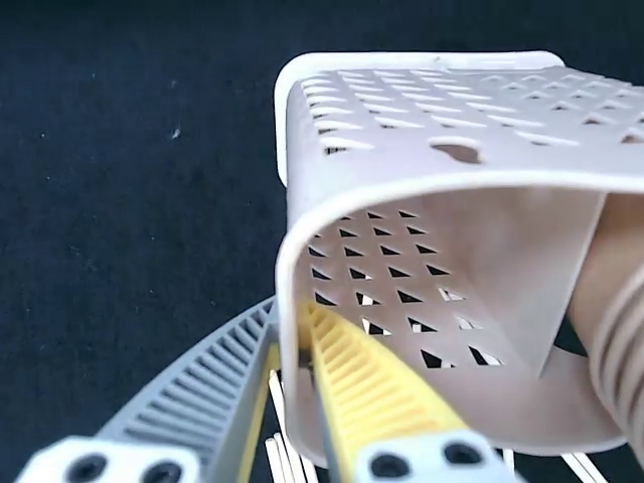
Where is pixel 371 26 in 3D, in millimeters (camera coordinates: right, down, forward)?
(28, -119, 255)

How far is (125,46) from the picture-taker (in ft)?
0.795

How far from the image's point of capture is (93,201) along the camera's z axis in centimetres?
24.1

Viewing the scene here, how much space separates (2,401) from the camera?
237 millimetres

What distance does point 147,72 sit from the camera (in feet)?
0.799

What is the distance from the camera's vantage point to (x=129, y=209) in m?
0.243

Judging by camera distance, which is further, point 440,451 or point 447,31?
point 447,31

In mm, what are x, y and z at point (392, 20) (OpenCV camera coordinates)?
(40, -123, 256)

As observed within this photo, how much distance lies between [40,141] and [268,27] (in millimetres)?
135

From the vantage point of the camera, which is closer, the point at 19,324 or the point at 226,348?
the point at 226,348

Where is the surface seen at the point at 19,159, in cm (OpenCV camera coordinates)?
(-15.7, -4.2, 23.8)

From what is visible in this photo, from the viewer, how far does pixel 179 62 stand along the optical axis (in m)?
0.245

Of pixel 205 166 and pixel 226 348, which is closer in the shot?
pixel 226 348

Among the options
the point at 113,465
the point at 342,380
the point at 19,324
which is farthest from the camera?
the point at 19,324

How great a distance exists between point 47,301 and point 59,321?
12 mm

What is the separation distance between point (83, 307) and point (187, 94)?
0.126 meters

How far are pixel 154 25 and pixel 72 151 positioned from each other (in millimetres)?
80

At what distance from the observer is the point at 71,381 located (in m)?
0.241

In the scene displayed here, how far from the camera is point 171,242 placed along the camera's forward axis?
245 millimetres

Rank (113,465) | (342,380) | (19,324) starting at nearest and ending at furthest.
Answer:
1. (113,465)
2. (342,380)
3. (19,324)

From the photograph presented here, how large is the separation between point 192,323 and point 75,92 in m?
0.137

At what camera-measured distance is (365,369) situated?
10.1 centimetres

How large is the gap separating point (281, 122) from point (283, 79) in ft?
0.074
